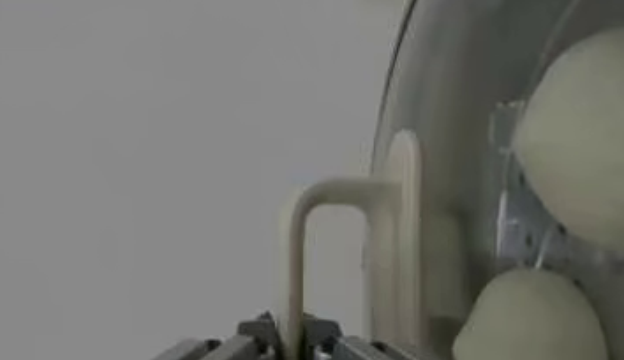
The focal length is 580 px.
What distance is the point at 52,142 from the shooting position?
1.732 ft

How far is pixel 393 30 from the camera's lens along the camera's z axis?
60.8 centimetres

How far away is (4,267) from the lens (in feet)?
1.615

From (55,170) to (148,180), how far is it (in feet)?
0.286

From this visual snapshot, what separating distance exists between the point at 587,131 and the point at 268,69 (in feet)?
1.363

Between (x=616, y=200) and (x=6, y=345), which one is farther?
(x=6, y=345)

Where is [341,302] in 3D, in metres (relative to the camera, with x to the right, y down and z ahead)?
(0.026, 0.114, 0.543)

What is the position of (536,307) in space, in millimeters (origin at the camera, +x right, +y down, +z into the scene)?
(86, 50, 232)

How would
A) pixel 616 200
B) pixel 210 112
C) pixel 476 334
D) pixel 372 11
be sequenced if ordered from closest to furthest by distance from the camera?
1. pixel 616 200
2. pixel 476 334
3. pixel 210 112
4. pixel 372 11

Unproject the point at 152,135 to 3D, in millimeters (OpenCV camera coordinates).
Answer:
(-154, -43, 548)

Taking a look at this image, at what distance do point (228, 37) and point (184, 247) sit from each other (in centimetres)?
21.5

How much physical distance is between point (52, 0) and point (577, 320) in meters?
0.542

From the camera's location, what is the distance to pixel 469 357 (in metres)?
0.263

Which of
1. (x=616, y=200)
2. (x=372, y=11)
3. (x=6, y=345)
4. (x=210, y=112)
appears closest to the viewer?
(x=616, y=200)

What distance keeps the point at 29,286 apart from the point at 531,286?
0.421 m

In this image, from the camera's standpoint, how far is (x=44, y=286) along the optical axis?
494 mm

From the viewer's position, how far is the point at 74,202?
51.8cm

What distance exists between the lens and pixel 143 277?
20.15 inches

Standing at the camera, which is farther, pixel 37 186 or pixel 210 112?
pixel 210 112

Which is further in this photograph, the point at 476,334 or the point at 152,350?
the point at 152,350

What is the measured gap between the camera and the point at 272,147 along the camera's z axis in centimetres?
56.6

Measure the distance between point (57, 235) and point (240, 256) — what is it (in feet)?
0.551

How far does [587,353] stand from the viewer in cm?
22.3
